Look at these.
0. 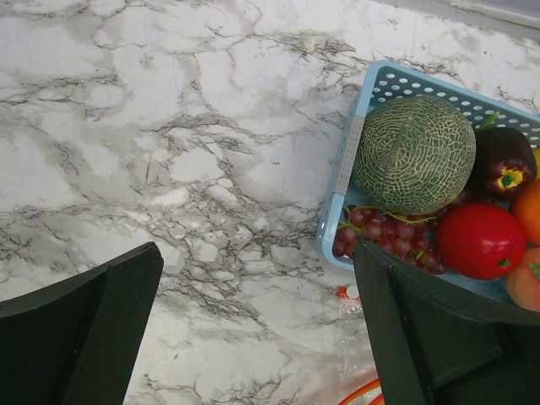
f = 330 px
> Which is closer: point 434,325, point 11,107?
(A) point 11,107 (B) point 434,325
B
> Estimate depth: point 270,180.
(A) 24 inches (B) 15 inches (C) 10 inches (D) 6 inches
B
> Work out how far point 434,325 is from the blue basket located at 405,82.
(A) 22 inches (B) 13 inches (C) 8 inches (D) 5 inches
B
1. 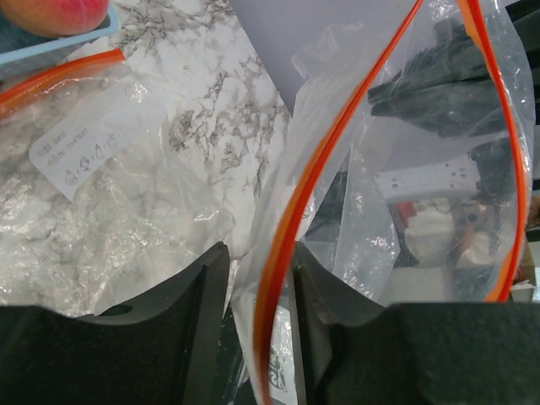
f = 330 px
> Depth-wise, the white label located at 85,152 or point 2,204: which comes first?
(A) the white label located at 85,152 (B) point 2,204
B
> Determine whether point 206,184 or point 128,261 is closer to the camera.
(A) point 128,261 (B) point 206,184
A
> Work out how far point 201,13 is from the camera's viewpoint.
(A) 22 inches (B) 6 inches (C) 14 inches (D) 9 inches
A
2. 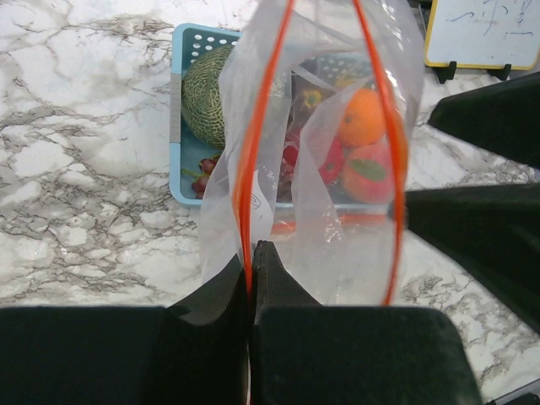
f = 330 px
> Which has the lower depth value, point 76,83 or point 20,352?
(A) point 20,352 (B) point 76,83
A
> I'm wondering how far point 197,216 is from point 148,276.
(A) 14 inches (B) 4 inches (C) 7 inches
B
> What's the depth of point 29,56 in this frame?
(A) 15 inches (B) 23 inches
A
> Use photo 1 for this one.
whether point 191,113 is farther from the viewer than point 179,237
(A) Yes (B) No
A
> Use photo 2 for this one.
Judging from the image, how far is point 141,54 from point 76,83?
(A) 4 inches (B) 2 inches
A
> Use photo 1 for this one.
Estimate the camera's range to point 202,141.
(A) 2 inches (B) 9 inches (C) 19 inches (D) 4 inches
C
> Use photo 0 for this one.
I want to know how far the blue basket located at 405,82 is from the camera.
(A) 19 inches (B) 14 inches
B
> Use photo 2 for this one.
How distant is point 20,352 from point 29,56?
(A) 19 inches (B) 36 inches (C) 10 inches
A
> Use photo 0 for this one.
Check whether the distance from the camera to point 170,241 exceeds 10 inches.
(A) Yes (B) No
A
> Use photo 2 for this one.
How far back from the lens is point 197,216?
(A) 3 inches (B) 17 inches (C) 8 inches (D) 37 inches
B
